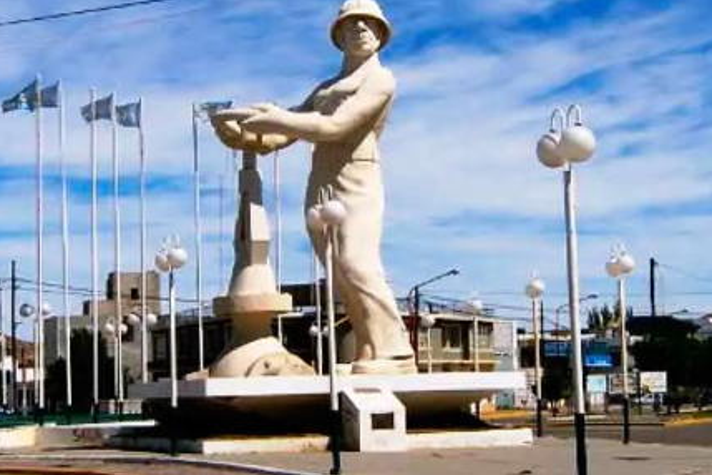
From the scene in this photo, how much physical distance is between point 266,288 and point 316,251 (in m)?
1.42

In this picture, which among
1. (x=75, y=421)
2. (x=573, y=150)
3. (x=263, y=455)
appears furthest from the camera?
(x=75, y=421)

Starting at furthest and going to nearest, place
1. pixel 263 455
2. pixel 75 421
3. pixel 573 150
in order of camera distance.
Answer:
pixel 75 421 → pixel 263 455 → pixel 573 150

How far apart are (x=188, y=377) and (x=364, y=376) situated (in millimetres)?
3631

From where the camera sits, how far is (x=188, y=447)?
30.4m

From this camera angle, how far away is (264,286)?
108ft

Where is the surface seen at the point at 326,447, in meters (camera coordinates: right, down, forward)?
(-0.61, 4.26, 31.10)

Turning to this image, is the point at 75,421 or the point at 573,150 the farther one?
the point at 75,421

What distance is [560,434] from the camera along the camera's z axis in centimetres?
4423

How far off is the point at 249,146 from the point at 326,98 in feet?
6.59

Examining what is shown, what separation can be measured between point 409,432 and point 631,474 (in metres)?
10.6

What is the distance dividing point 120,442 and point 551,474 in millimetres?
13507

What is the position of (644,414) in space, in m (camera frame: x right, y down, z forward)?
(12.85, 7.86, 68.32)

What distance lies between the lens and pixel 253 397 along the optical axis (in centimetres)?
3098

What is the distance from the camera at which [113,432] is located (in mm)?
38079

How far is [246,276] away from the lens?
3292 cm

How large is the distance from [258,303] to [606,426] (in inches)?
909

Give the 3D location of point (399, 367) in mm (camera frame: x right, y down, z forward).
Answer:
(918, 2772, 32597)

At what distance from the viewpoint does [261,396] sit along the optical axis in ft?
101

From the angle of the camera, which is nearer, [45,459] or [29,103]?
[45,459]

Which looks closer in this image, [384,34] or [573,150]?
[573,150]

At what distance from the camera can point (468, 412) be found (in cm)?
3518

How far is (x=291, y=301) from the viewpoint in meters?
33.3
